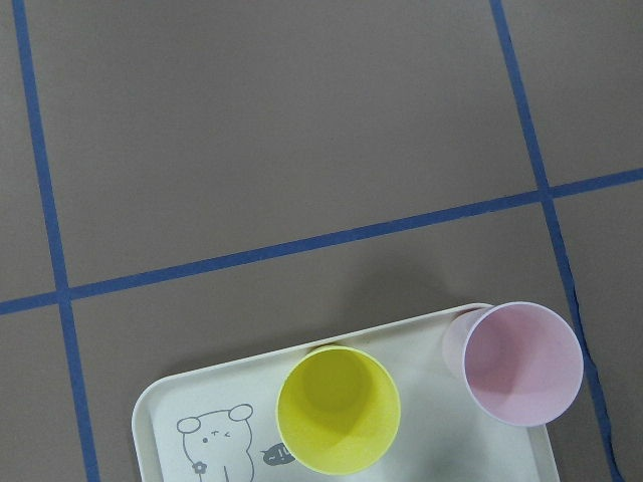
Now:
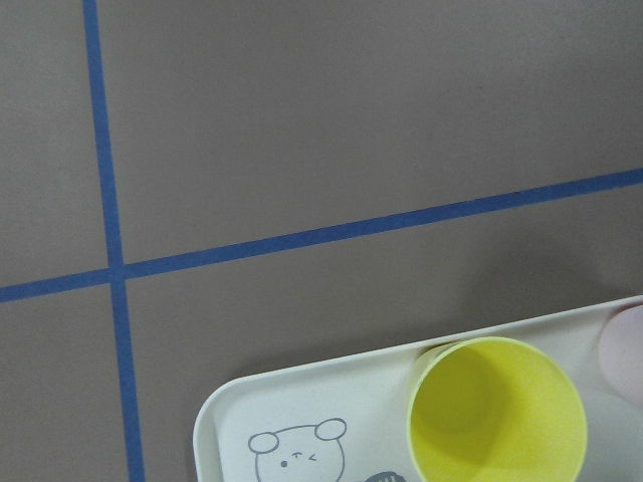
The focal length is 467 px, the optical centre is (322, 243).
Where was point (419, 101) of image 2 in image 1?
[309, 148]
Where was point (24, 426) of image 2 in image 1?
out of view
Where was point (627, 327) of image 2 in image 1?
[456, 330]
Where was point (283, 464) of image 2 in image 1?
[204, 440]
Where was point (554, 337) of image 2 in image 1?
[411, 336]
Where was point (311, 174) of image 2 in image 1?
[222, 210]
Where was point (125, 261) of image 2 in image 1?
[70, 285]
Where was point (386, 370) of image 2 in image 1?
[283, 365]
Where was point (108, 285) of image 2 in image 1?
[56, 305]
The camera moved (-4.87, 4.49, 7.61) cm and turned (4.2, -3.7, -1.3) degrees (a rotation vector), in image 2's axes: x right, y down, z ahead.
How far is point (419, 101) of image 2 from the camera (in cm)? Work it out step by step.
Match in image 1: (309, 148)
Lens distortion: small
Corrected for the turn = (309, 148) rotated by (-4.2, 3.7, 1.3) degrees = (341, 183)
Parallax in y = 183 - 101 = 82 px
Pixels from centre = 183 - 243 = -60 px
Depth = (focal length × move down - pixels from centre × move ahead) / parallax = (467 × 4.49 - (-60) × 7.61) / 82 = (2096.83 - (-456.6)) / 82 = 2553.43 / 82 = 31.1 cm
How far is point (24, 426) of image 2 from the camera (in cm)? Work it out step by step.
Match in image 1: out of view, so can't triangulate
Depth by eye ≈ 29.2 cm
